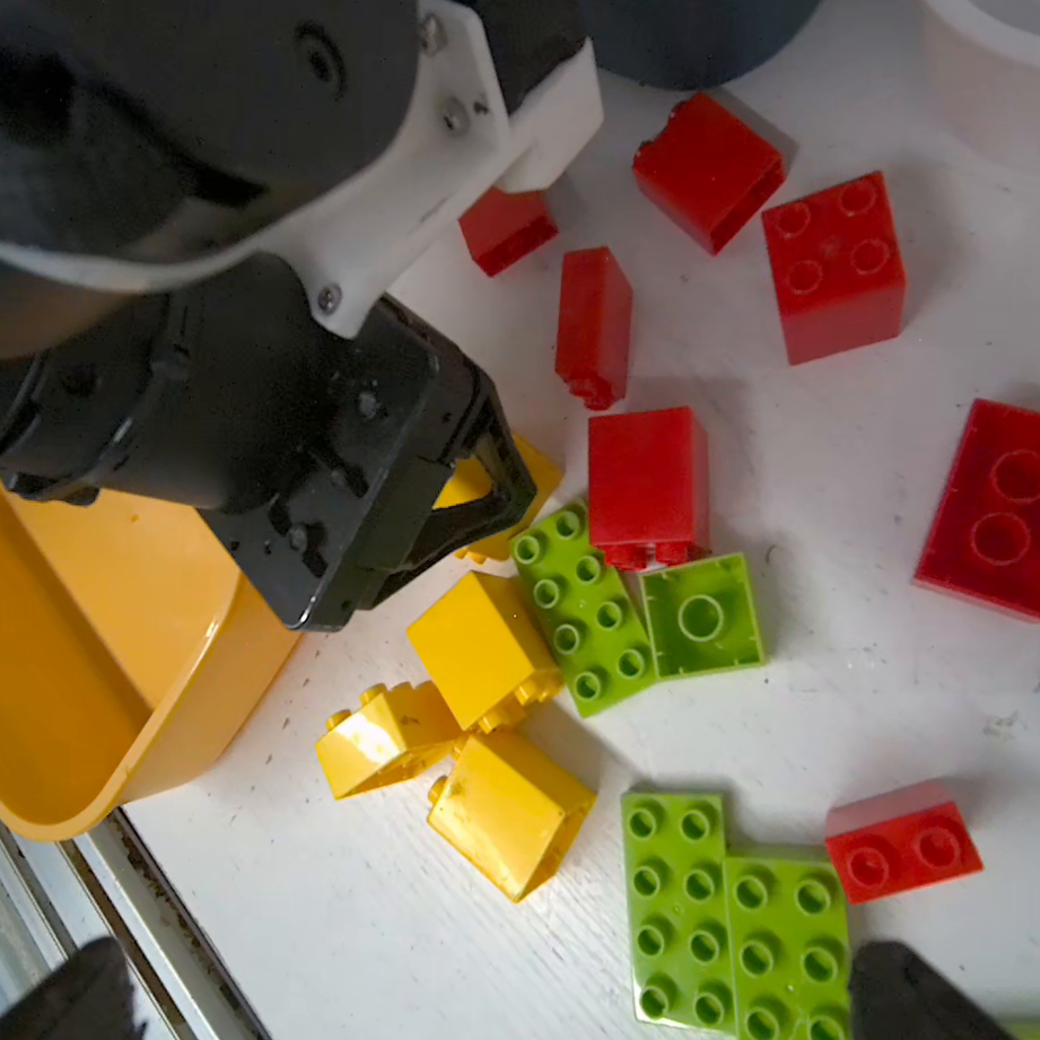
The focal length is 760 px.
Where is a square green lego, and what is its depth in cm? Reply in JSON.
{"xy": [700, 604], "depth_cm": 23.5}
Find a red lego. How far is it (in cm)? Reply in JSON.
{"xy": [1031, 459], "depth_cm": 20.2}
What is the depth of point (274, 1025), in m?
0.301
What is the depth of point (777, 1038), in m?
0.208
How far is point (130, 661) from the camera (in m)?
0.352
